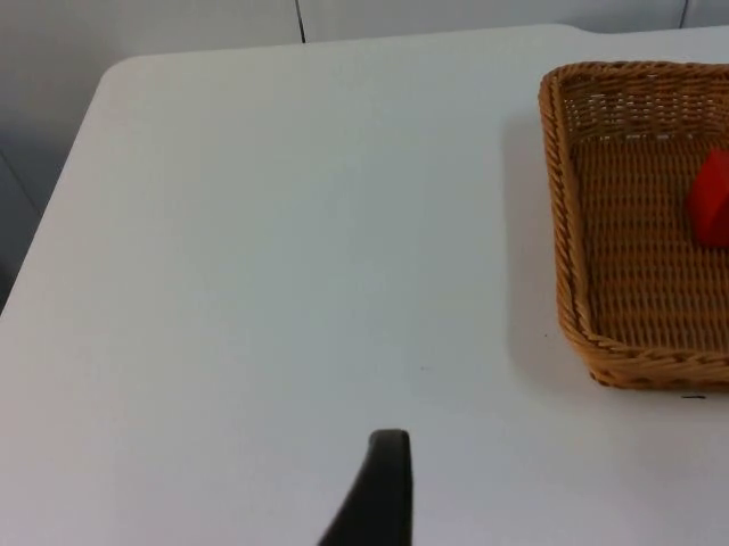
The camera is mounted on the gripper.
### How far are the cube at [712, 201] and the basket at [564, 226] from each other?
~11.0 cm

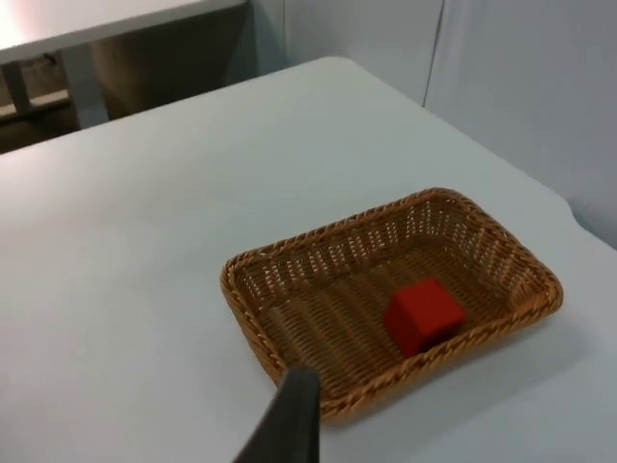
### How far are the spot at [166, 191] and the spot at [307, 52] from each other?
~51.2 cm

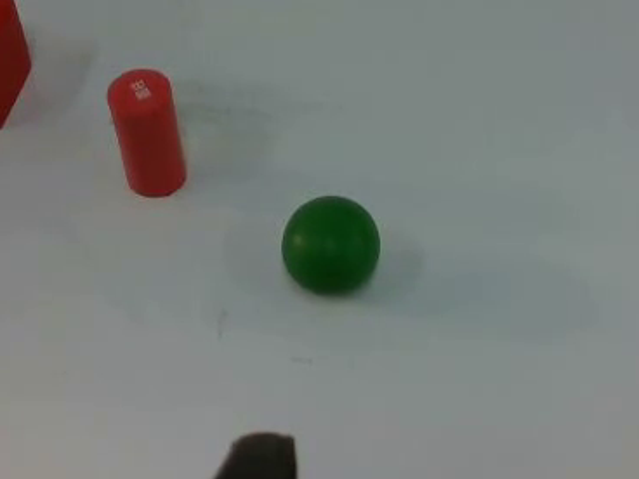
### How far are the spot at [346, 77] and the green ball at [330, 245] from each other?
~14.6 cm

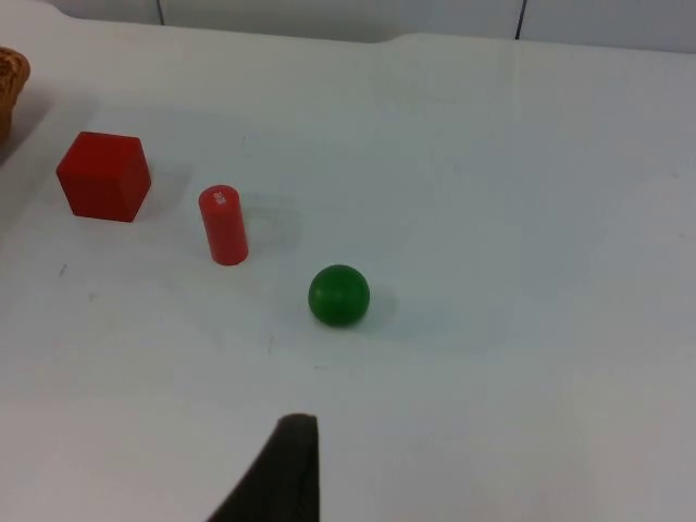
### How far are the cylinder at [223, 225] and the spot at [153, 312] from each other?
~8.1 cm

